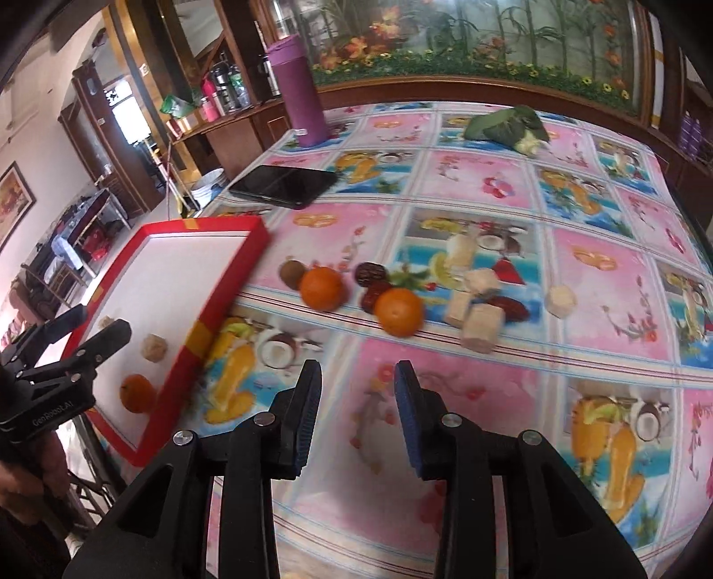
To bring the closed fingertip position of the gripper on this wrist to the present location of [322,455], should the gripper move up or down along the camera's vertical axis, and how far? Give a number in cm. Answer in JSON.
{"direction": "down", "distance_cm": 5.7}

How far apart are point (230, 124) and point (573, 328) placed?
165.3 centimetres

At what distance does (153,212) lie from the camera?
264.4 cm

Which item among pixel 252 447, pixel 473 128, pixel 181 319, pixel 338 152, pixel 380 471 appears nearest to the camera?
pixel 252 447

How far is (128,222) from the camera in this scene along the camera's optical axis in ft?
8.605

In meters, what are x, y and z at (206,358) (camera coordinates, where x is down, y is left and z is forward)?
(0.051, 0.124, 0.202)

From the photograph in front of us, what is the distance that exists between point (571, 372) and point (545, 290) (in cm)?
6.8

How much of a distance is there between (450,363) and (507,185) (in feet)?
0.742

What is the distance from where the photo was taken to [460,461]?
5.5 centimetres

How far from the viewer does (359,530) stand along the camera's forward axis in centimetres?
10.9

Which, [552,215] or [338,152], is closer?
[552,215]

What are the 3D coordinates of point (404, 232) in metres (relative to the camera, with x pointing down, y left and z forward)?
(-0.059, -0.046, 0.241)

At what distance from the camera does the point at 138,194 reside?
2.488 metres

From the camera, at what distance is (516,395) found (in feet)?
0.450

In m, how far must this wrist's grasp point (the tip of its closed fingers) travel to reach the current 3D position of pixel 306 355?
0.067

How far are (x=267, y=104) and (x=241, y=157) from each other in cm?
37.4

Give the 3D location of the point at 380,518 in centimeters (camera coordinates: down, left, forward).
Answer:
(12.0, -1.4, 11.2)

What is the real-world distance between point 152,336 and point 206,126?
1.685 meters

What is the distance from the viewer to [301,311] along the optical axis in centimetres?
21.2

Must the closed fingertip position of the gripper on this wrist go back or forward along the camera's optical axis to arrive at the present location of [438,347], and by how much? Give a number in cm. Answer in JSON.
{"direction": "forward", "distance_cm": 4.1}

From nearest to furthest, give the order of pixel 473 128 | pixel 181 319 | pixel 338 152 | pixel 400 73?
pixel 181 319 → pixel 473 128 → pixel 338 152 → pixel 400 73

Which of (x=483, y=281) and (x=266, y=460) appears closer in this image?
(x=266, y=460)

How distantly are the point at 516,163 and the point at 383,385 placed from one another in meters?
0.330

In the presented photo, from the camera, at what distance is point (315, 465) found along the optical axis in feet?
0.455

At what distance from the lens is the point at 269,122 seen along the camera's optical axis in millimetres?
1184

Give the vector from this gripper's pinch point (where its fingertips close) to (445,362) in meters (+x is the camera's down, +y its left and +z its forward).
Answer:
(0.004, -0.056, 0.033)
